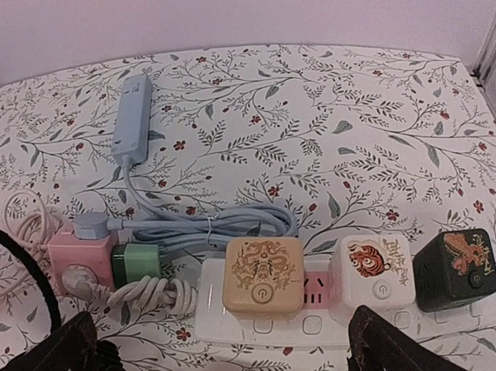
Quick check: width of the tan cube located at column 263, row 274? -> About 5.6 cm.
Could you work out the distance between the pink cube socket located at column 79, row 261 and the dark green cube located at column 457, row 267? -> About 31.4 cm.
Using depth, how far is the blue-grey strip located at column 132, row 118 from the white power strip located at column 304, row 322? -> About 33.1 cm.
How far away does the pink cube socket sit from the point where this was shot? -> About 24.2 cm.
Of the tiger cube located at column 378, row 270 and the blue-grey strip located at column 132, row 118, which one is farther from the camera? -> The blue-grey strip.
